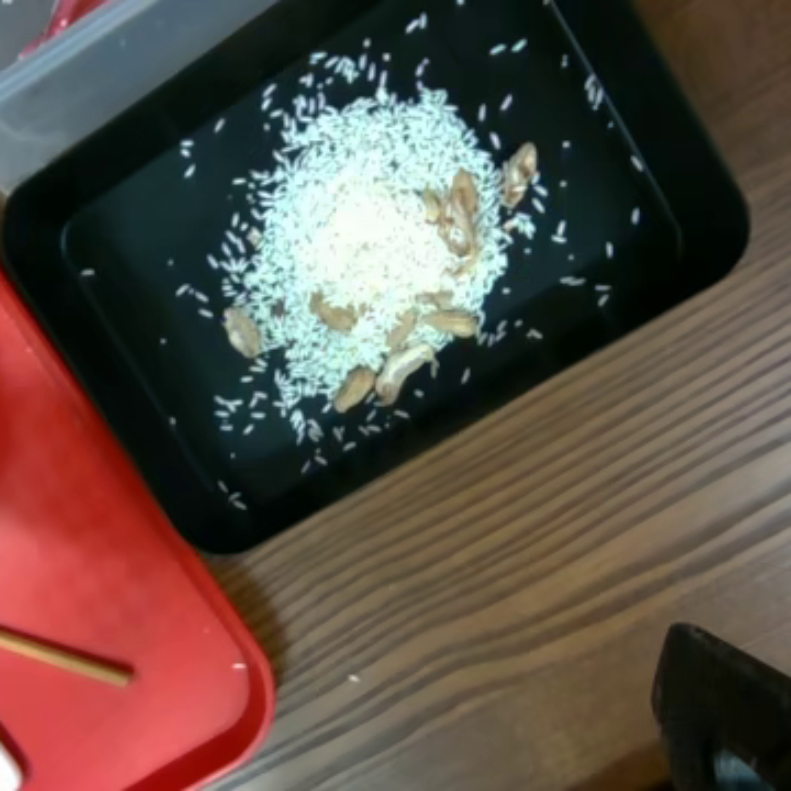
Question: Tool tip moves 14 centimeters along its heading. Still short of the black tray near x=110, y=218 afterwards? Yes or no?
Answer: Yes.

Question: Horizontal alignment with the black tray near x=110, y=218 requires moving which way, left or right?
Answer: Left.

